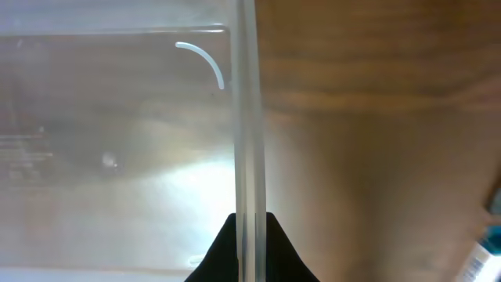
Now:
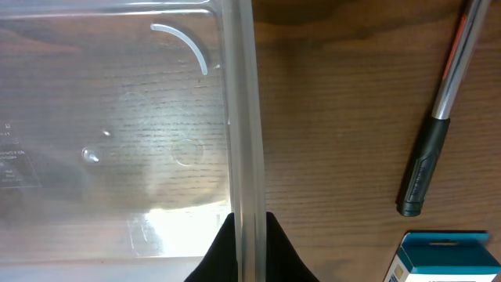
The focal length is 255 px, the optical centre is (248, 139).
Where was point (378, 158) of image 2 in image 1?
[476, 174]
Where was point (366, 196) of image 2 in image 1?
[463, 200]
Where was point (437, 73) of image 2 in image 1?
out of view
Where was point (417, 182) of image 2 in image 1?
out of view
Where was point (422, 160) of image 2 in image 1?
out of view
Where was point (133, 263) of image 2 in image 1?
hidden
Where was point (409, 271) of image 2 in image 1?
[492, 254]
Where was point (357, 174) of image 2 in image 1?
[460, 185]
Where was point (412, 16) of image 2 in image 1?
out of view
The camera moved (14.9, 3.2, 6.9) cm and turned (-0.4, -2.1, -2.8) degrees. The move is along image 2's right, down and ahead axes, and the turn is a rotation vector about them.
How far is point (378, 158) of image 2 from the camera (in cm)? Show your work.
In image 1: (476, 174)
Lens distortion: small
Corrected for the turn = (476, 174) rotated by (0.4, 2.1, 2.8) degrees = (491, 185)
Parallax in x = 491 - 378 = 113 px
Pixels from centre = 491 - 248 = 243 px
Depth = (focal length * move right - pixels from centre * move ahead) / parallax = (255 * 14.9 - 243 * 6.9) / 113 = (3799.5 - 1676.7) / 113 = 2122.8 / 113 = 18.8 cm
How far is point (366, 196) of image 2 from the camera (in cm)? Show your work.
In image 1: (463, 200)
Lens distortion: small
Corrected for the turn = (463, 200) rotated by (0.4, 2.1, 2.8) degrees = (476, 211)
Parallax in x = 476 - 366 = 110 px
Pixels from centre = 476 - 248 = 228 px
Depth = (focal length * move right - pixels from centre * move ahead) / parallax = (255 * 14.9 - 228 * 6.9) / 110 = (3799.5 - 1573.2) / 110 = 2226.3 / 110 = 20.2 cm
